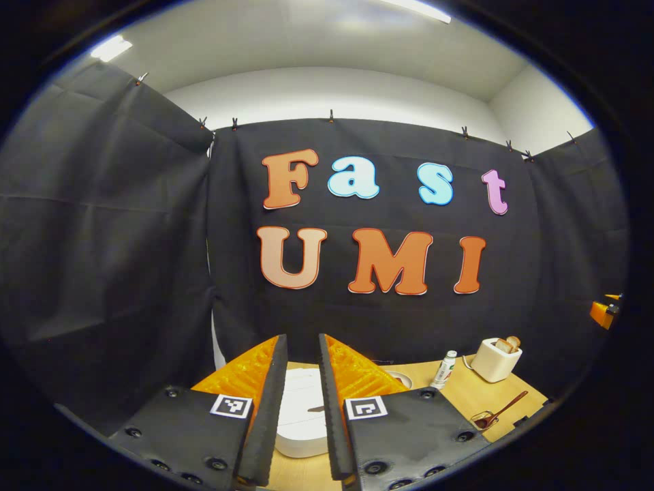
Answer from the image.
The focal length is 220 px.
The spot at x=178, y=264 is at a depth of 31.0 inches.
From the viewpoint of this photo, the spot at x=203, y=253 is 38.4 inches away.
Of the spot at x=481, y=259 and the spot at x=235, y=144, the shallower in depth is the spot at x=481, y=259.
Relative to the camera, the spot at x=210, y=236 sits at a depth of 39.6 inches.
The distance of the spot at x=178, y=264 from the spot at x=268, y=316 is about 20.4 inches.
